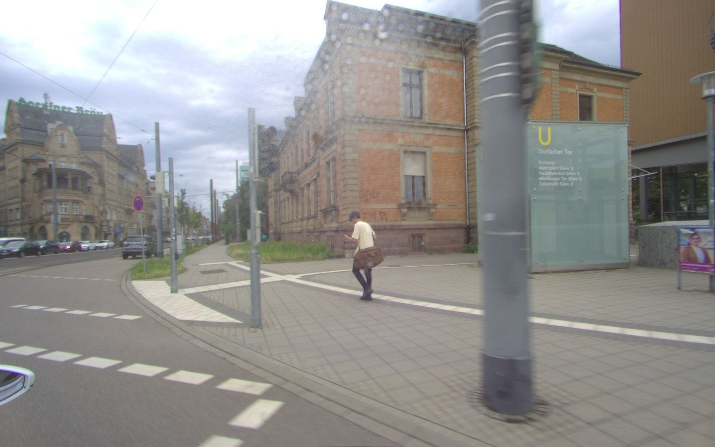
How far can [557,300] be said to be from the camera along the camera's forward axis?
22.5ft

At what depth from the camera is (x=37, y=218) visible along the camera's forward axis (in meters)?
61.2

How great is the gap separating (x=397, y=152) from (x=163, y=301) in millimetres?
13155

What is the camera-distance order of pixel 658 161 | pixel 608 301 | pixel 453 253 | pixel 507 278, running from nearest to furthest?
pixel 507 278 < pixel 608 301 < pixel 453 253 < pixel 658 161

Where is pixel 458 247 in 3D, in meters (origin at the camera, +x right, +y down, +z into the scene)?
(5.38, 0.87, 19.55)

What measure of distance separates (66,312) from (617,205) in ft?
46.5

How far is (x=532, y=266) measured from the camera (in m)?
3.07

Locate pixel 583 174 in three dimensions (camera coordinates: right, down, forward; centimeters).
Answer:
(656, -156, 1065)

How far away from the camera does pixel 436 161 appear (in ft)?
63.3

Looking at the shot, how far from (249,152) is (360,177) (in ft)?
40.1

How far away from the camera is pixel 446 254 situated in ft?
61.9

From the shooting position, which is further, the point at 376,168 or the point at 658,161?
the point at 658,161

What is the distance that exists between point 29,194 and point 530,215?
87.9m

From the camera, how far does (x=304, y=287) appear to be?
372 inches

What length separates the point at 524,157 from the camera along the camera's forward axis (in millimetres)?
3029

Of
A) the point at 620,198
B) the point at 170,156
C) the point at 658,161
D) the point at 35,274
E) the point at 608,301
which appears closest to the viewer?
the point at 608,301

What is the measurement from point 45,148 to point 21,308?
82.3m

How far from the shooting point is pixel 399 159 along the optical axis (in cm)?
1861

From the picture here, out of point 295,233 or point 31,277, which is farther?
point 295,233

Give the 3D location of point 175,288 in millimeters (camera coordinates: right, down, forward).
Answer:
(-4797, 1484, 9644)

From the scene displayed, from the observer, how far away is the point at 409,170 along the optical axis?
19.0 meters

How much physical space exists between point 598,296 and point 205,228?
56815mm

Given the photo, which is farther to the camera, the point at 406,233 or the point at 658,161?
the point at 658,161
